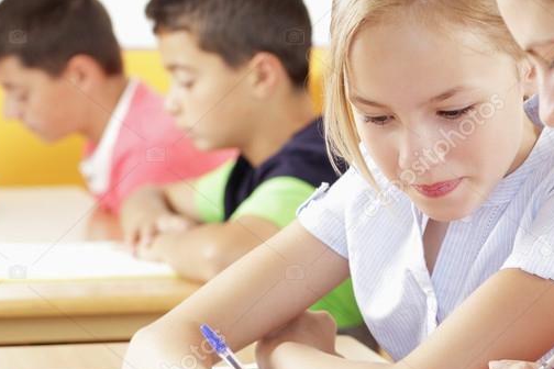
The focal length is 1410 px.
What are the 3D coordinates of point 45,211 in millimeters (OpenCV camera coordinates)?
(-482, 57, 2985)

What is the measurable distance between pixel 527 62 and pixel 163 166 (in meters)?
1.77

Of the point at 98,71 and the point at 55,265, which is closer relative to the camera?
the point at 55,265

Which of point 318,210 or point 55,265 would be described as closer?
point 318,210

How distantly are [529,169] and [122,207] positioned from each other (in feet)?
4.64

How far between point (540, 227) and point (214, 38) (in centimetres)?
131

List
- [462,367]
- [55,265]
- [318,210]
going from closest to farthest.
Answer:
[462,367] → [318,210] → [55,265]

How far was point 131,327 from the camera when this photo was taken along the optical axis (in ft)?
6.98

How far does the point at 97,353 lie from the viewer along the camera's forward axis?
1705 millimetres

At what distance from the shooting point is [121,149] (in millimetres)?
3145

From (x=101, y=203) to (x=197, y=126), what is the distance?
21.8 inches

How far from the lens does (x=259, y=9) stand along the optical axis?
2604mm

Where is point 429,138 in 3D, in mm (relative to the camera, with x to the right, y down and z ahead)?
(147, -44, 1355)

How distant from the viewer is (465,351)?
131 centimetres

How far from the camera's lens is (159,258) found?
2347 millimetres

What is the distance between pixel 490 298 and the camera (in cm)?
133

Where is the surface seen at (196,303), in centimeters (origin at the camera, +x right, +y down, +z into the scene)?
(-9, 13, 158)

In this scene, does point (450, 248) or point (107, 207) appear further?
point (107, 207)

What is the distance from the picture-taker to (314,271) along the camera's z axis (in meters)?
1.62

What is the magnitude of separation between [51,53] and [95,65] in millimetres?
100

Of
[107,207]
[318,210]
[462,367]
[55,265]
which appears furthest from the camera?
[107,207]

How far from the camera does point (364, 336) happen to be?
2.05 meters

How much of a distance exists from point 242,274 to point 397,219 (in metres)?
0.19
